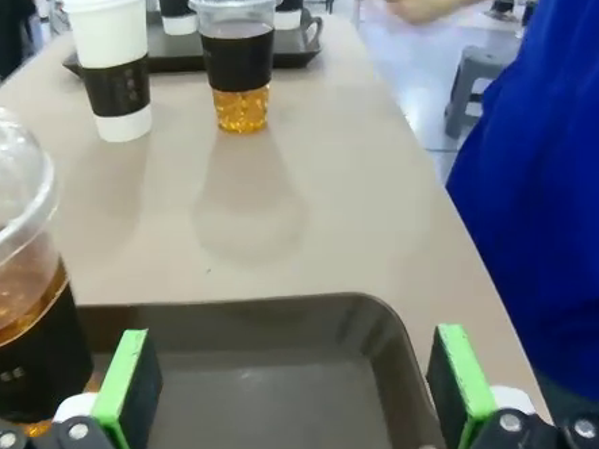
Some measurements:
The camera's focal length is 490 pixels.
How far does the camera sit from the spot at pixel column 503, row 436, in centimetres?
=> 8.7 cm
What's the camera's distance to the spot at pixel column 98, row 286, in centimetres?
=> 33.6 cm
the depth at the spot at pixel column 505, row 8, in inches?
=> 169.7 in
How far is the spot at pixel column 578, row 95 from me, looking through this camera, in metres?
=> 0.353 m
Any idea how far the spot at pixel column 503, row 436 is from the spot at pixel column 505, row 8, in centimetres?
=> 517.6 cm
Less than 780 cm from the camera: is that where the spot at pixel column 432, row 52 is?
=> yes
